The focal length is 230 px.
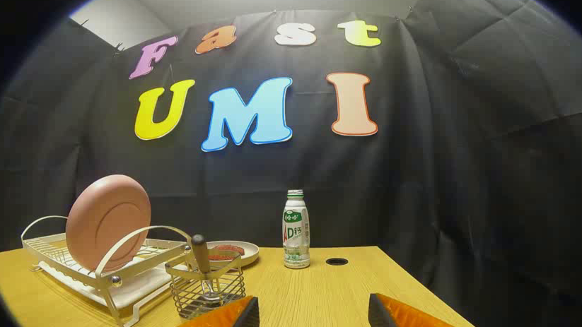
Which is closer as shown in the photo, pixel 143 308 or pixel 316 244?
pixel 143 308

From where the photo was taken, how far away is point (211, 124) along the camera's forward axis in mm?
819

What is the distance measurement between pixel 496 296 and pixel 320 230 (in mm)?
583

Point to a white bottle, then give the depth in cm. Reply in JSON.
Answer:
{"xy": [295, 230], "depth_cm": 46.8}

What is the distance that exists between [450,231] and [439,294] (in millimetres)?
261

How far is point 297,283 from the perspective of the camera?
364mm

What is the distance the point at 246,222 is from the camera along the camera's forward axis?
712mm

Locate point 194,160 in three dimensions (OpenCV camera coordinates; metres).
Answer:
(-0.350, -0.025, 0.792)

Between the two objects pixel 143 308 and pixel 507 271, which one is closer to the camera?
pixel 143 308

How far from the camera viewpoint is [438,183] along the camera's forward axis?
27.07 inches

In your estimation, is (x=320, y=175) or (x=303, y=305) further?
(x=320, y=175)

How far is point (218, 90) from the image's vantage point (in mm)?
856

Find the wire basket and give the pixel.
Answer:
(207,290)

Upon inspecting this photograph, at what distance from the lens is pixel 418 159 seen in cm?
72.2

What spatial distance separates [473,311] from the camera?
1.199 feet

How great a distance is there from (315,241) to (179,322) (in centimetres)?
52.9

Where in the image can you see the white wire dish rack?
[105,269]

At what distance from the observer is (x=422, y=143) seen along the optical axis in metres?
0.73

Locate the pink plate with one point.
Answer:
(107, 222)

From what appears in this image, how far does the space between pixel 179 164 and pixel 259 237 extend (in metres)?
0.43

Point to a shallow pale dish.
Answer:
(250, 251)

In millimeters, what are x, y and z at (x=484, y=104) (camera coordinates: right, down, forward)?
(553, -247, 494)
